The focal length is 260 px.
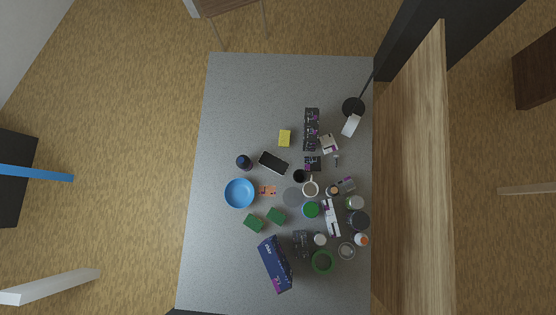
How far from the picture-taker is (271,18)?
7.483ft

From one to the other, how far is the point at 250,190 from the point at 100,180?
1.498 metres

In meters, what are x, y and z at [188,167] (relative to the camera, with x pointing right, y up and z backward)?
(-0.703, -0.080, -2.079)

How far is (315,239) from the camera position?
1.135 meters

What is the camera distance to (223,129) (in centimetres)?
139.7

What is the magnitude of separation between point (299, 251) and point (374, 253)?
87.2 cm

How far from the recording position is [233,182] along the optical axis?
1.321m

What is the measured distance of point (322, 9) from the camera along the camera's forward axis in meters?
2.265

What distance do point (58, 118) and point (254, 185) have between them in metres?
2.011

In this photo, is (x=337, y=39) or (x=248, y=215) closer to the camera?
(x=248, y=215)

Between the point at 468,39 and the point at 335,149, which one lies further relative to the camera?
the point at 468,39

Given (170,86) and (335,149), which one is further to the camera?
(170,86)

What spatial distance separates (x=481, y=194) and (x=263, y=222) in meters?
1.649

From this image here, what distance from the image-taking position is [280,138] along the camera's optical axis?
4.392 feet

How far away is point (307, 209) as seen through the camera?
1.171 m

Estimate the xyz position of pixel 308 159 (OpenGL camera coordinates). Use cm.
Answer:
(15.1, -1.1, -131.2)

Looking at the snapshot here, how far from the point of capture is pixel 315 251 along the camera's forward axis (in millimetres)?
1219
